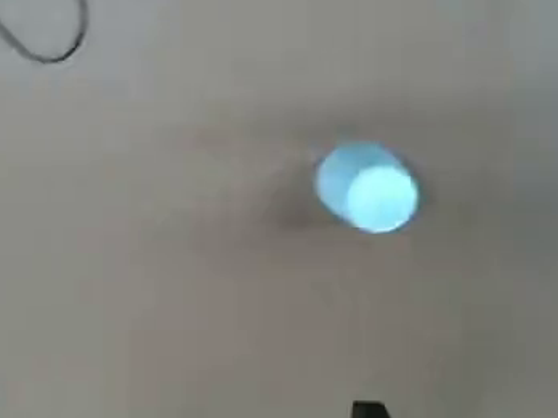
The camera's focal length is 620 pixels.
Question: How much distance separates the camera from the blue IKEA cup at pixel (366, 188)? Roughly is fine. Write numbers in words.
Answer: Fifty-one centimetres.

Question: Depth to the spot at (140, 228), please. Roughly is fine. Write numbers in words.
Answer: Fifty-eight centimetres.

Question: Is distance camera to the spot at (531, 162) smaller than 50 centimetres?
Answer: Nope.

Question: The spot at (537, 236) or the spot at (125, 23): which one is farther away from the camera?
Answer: The spot at (537, 236).

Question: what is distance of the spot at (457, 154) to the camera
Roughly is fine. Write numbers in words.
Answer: Sixty centimetres.

